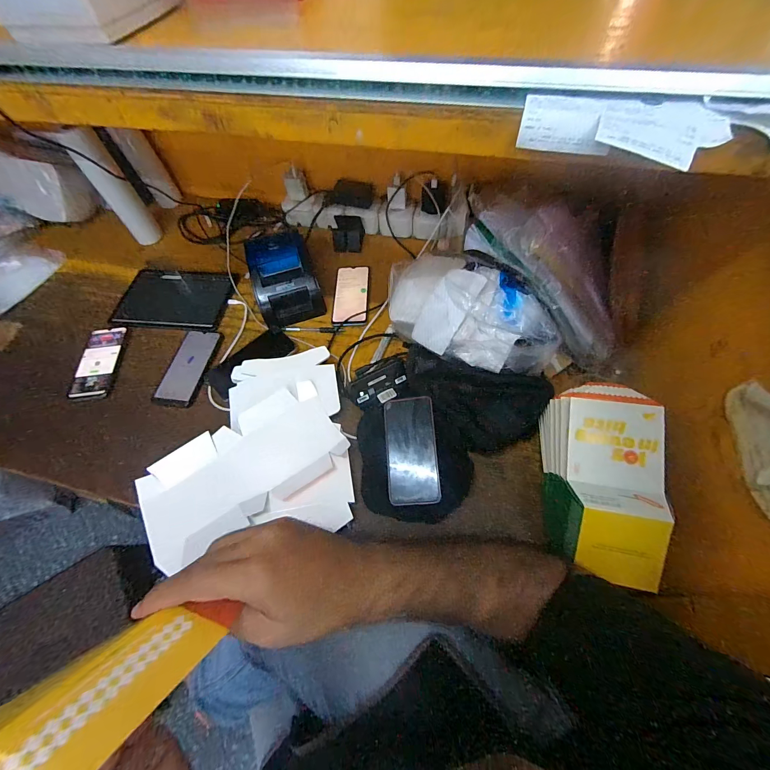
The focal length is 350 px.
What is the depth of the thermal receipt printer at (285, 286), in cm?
69.8
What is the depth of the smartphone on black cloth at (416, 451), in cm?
53.3
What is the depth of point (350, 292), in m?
0.737
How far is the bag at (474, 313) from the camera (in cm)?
55.1
